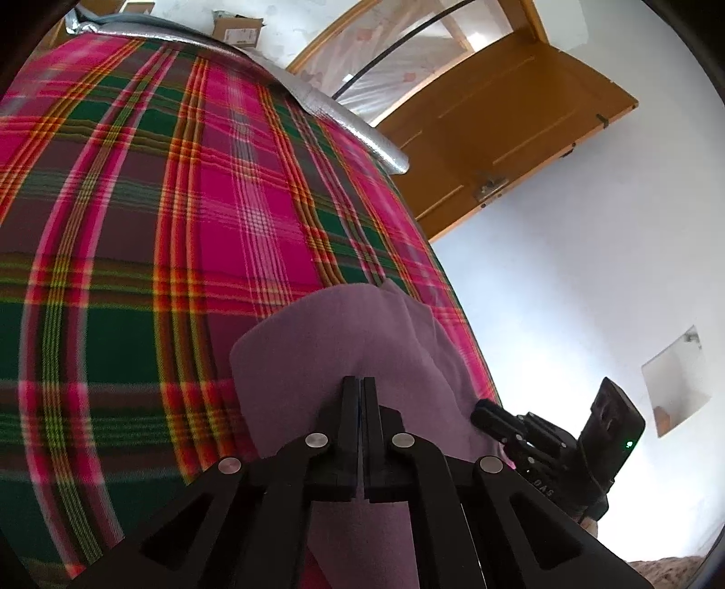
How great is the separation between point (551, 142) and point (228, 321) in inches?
55.71

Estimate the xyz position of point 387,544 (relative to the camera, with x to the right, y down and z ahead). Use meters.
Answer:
(0.012, 0.108, 0.095)

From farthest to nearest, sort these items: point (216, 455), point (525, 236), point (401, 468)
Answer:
point (525, 236)
point (216, 455)
point (401, 468)

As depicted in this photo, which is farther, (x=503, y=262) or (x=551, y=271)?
(x=503, y=262)

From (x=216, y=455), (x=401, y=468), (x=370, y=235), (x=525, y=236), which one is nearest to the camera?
(x=401, y=468)

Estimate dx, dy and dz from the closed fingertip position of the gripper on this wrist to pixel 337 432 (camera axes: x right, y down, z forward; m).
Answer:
(-0.008, 0.006, -0.043)

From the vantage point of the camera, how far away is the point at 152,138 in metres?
0.145

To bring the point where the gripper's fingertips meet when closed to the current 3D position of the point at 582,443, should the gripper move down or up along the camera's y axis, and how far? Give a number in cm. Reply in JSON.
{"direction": "down", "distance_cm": 9.6}

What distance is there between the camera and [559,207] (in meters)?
1.068

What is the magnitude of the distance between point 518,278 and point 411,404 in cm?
130.9

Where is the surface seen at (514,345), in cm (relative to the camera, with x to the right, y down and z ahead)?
(75.2, 17.1, 122.3)

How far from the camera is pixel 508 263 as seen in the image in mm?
1252

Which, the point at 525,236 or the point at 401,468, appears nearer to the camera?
the point at 401,468

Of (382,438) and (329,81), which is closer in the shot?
(382,438)

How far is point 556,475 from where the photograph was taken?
0.157m

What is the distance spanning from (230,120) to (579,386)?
1.514 meters

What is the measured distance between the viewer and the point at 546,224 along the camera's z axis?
1.117 m

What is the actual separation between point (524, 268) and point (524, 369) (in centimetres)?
49.3

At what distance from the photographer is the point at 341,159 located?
423 mm

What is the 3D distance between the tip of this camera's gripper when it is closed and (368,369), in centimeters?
1.4

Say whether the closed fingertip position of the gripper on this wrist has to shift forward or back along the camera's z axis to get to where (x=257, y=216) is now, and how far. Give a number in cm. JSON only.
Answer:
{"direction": "forward", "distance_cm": 7.0}

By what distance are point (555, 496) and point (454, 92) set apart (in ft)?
6.195

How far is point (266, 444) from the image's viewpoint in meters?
0.101

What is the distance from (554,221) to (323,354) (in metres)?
1.447

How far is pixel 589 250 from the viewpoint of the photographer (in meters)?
0.976

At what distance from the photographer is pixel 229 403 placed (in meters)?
0.120

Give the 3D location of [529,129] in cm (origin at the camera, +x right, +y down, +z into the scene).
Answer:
(80.5, -86.5, 94.0)
